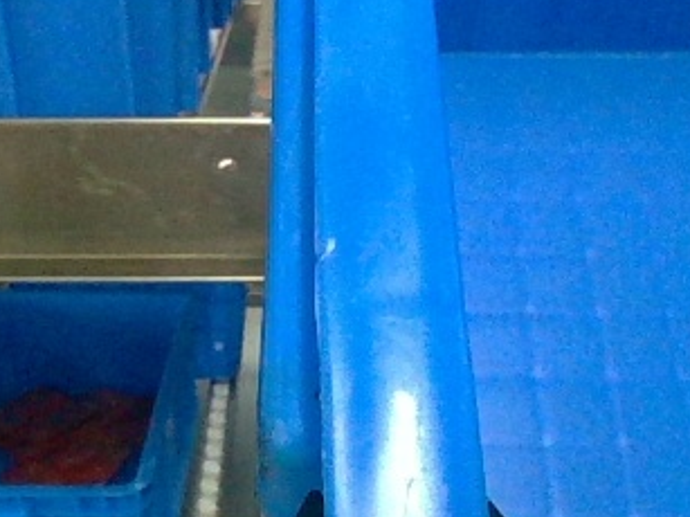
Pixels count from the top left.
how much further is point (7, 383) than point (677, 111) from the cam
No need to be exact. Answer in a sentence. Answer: With point (677, 111) set to zero depth, point (7, 383) sits at 34 inches.
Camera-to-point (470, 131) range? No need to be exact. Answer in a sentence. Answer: Point (470, 131) lies at roughly 12 inches from the camera.
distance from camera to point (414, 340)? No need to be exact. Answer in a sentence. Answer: From the lens, point (414, 340) is about 4 inches away.
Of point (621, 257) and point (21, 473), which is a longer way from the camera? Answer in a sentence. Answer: As for point (621, 257) and point (21, 473), the farther away is point (21, 473).
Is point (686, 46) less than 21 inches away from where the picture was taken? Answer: yes
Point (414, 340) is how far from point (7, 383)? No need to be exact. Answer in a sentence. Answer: The Euclidean distance from point (7, 383) to point (414, 340) measures 47 inches.
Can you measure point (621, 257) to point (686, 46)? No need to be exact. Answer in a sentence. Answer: From point (621, 257) to point (686, 46) it is 4 inches.
